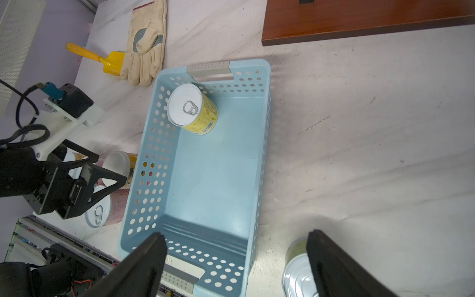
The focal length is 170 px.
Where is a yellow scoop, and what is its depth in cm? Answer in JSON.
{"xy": [112, 62], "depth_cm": 49.4}
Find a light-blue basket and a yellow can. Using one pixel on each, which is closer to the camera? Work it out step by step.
Light-blue basket: pixel (195, 194), depth: about 32.2 cm
Yellow can: pixel (192, 111), depth: about 28.9 cm
Depths: 28.9 < 32.2
Answer: yellow can
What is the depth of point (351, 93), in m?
0.265
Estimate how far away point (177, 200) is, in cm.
33.2
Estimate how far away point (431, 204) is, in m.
0.209
